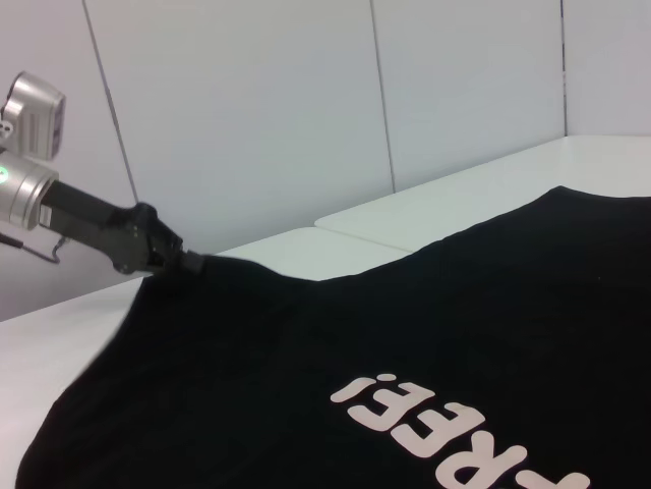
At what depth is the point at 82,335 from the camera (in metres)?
0.626

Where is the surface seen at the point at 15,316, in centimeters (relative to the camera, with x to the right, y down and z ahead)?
(-39.3, 8.8, 77.4)

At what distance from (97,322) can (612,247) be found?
53.4cm

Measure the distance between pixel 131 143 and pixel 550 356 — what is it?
593 mm

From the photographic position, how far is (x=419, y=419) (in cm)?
38.4

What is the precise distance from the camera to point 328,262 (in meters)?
0.724

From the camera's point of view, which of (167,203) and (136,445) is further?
(167,203)

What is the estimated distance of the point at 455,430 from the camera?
1.203 feet

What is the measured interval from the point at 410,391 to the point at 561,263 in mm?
260

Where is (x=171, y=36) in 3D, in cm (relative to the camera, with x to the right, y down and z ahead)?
(-20.5, -26.8, 79.5)

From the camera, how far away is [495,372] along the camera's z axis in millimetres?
423

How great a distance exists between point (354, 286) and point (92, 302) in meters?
0.319

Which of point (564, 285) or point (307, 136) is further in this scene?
point (307, 136)

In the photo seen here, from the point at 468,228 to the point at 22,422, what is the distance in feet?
1.676

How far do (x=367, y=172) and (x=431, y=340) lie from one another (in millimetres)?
540

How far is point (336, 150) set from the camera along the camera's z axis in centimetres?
94.8

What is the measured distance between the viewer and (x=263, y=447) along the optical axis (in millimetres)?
381

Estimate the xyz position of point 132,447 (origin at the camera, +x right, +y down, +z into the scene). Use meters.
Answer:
(-0.128, 0.129, 0.399)

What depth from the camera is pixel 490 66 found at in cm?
105.1

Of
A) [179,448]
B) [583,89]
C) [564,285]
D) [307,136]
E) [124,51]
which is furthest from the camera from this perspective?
[583,89]

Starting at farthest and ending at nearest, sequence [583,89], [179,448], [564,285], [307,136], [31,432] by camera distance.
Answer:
[583,89], [307,136], [564,285], [31,432], [179,448]

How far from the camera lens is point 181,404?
440 mm

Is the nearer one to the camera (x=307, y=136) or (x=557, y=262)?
(x=557, y=262)
